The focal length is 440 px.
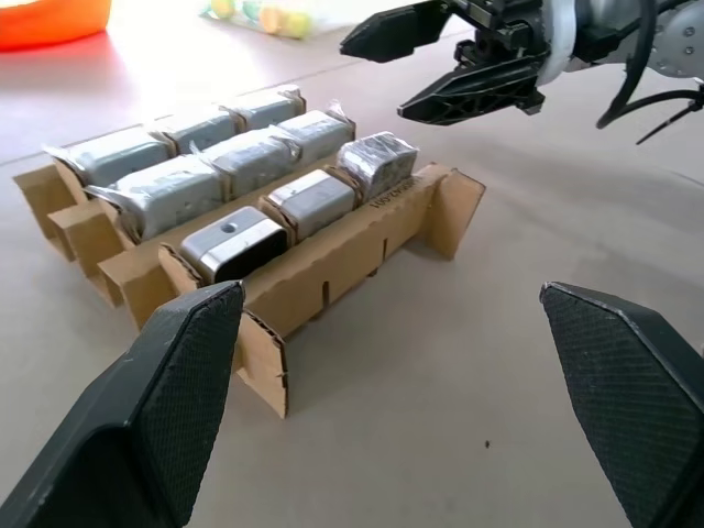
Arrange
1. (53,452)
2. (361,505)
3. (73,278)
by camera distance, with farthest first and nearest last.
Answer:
(73,278), (361,505), (53,452)

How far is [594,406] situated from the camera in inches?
3.16

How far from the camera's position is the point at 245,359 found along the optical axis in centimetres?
16.2

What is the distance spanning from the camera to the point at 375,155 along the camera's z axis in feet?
0.732

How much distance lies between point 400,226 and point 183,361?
17.1cm

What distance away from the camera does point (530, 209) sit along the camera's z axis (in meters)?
0.290

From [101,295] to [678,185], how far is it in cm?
40.4

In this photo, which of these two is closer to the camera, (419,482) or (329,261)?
(419,482)

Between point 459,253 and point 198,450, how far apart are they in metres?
0.200

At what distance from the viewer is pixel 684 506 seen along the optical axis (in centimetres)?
6.0

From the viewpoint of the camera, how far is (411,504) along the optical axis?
14.3 cm

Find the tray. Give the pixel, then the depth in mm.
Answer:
(331, 265), 191 mm

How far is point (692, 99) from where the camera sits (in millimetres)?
303

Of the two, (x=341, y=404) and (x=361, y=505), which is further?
(x=341, y=404)

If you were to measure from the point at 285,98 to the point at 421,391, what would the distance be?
201 mm

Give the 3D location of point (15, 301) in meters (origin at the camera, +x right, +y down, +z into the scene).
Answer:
(-0.144, 0.015, 0.182)

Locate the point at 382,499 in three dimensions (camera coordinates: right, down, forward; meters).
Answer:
(0.010, 0.077, 0.143)

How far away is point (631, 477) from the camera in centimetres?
7.0
